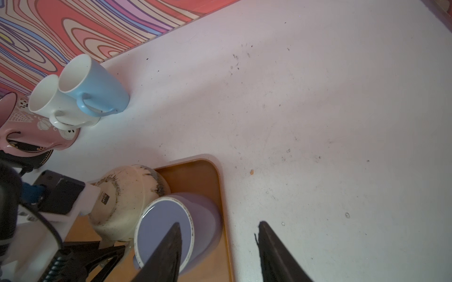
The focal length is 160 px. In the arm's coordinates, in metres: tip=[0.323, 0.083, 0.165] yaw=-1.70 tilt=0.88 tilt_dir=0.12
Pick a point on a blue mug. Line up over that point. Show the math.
Blue mug: at (87, 82)
Spot straight below the gripper: (248, 218)
Gap right in the picture ≈ -0.274 m
Gap up in the picture ≈ 0.213 m
Picture right, in the arm's axes = (cos(yaw), sin(yaw)) = (cos(-1.70), sin(-1.70)) = (-0.129, -0.992)
Picture up, in the arm's axes = (-sin(yaw), cos(yaw)) = (0.992, -0.129)
Move = gap right × picture right + gap up × picture up = -0.274 × (-0.129, -0.992) + 0.213 × (0.992, -0.129) = (0.247, 0.244) m
New position = tip + move = (0.323, 0.083) + (0.247, 0.244) = (0.570, 0.327) m
Length of the move = √(0.247² + 0.244²) = 0.347 m
Lined up before moving (within 0.02 m)? 0.347 ≥ 0.02, so no
